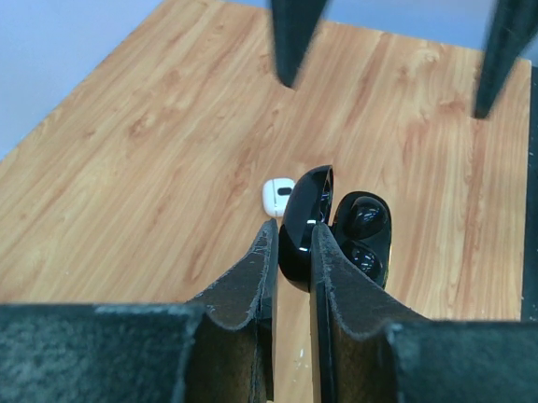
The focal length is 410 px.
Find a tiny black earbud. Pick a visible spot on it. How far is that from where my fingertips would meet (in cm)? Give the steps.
Where the fingertips would meet: pixel (296, 230), depth ≈ 14.9 cm
Tiny black earbud: pixel (368, 216), depth ≈ 15.8 cm
Forward = object depth - fingertip depth = 15.8 - 14.9 = 0.9 cm
Right of the fingertips ≈ 2.8 cm
Down from the fingertips ≈ -0.4 cm
Distance = √(forward² + right² + down²) = √(0.9² + 2.8² + (-0.4)²) = 3.0 cm
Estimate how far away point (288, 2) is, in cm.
15.4
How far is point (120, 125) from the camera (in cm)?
61.1
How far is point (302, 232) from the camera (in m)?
0.14
